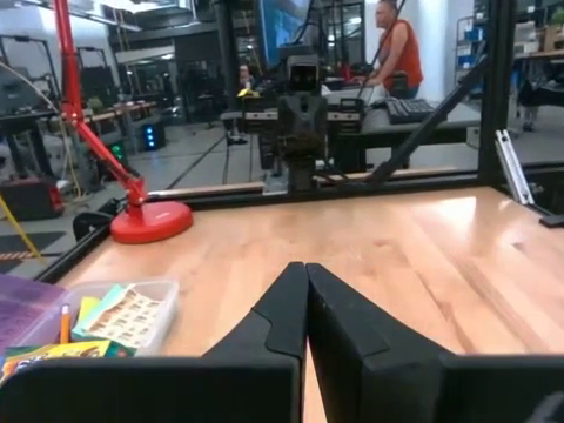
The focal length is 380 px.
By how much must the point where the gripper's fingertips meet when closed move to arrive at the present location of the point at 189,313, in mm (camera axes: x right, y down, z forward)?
(-114, 97, 325)

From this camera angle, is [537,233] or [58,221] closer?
[537,233]

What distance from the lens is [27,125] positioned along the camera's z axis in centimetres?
394.7

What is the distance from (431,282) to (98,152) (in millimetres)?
601

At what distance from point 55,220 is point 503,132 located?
397.3 cm

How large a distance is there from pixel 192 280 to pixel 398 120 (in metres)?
0.89

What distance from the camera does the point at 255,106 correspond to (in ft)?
1.90

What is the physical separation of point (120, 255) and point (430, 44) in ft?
17.94

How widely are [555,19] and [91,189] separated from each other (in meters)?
5.91

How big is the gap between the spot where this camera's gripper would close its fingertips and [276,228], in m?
0.54

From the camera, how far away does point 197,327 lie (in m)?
0.41

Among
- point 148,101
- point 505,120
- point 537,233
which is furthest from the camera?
point 148,101

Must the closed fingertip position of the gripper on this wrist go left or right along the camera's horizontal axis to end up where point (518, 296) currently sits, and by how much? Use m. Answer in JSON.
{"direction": "right", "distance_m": 0.243}

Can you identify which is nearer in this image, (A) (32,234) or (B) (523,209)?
(B) (523,209)

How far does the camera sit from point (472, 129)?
1.06 meters

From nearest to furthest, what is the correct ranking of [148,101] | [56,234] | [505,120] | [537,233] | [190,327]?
[190,327] < [537,233] < [505,120] < [56,234] < [148,101]

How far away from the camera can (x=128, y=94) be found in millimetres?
4976

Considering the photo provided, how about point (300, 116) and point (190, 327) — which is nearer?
point (190, 327)

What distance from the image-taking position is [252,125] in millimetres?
593

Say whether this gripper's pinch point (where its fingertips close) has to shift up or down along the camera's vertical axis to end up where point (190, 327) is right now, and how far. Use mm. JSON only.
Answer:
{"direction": "down", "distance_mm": 106}

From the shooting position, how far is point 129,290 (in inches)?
16.84

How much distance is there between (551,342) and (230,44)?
115.1 cm

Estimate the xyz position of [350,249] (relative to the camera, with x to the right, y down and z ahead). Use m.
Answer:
(0.098, 0.055, 0.549)

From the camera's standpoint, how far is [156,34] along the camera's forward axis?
4.84 metres

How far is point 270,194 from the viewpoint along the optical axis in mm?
775

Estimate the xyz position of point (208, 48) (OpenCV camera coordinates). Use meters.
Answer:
(-0.973, -2.146, 4.992)

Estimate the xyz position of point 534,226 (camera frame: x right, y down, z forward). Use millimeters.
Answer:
(366, 21, 559)
